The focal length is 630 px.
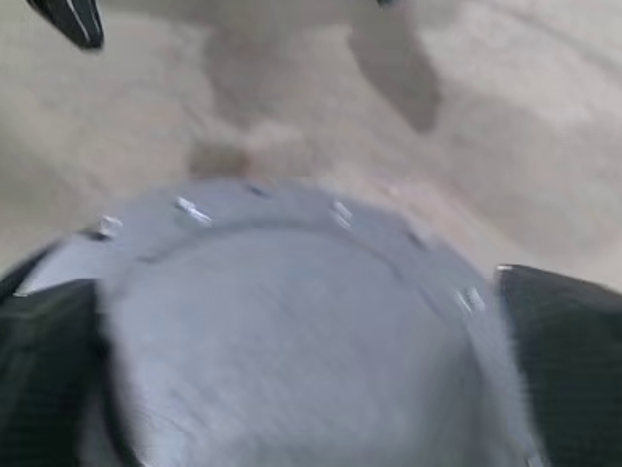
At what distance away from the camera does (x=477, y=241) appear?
0.582 feet

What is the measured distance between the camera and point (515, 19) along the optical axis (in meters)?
0.257

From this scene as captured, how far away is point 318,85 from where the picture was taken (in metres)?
0.212

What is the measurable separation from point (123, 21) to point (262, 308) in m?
0.154

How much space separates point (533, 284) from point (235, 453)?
4.8 centimetres

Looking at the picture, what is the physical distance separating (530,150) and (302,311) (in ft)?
0.433

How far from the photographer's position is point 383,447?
0.290 feet

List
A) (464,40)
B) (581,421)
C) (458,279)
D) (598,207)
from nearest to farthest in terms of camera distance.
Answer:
(581,421) < (458,279) < (598,207) < (464,40)

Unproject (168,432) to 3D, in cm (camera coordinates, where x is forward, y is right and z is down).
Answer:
(8.5, -2.0, 2.8)

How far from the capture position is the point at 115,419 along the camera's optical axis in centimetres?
8.5

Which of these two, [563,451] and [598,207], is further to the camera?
[598,207]

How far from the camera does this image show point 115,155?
174 millimetres

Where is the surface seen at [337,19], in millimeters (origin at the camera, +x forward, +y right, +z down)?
(238, 9, -79)

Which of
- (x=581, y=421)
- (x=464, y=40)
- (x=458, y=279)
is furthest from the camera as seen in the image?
(x=464, y=40)

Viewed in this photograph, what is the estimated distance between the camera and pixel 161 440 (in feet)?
0.275

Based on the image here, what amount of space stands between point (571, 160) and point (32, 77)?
17.0 cm

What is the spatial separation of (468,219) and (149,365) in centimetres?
11.6

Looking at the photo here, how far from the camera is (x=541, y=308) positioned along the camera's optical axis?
0.090 meters

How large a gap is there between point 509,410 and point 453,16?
0.192 meters

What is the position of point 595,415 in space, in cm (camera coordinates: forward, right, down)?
(7.7, 3.3, 2.2)

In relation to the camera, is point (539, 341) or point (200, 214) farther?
point (200, 214)

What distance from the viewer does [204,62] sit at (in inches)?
8.21
